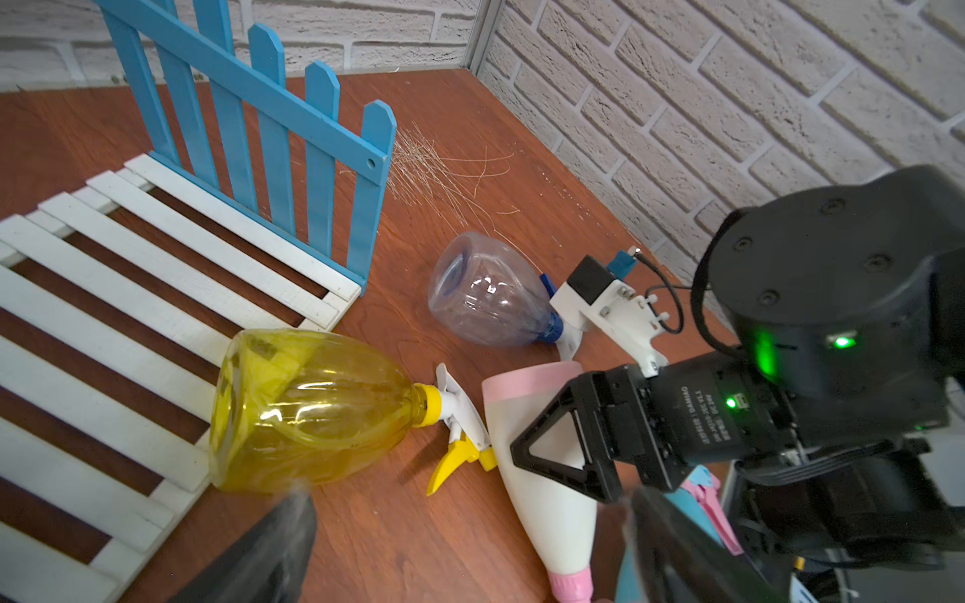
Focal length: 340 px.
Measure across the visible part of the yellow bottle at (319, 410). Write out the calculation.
Actual span ≈ 17.9 cm
Edge pixels: (213, 410), (476, 412)
Span in pixels = √((476 − 213)² + (412 − 410)²) = 263 px
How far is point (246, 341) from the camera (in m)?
0.18
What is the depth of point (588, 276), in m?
0.25
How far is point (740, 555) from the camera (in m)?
0.32
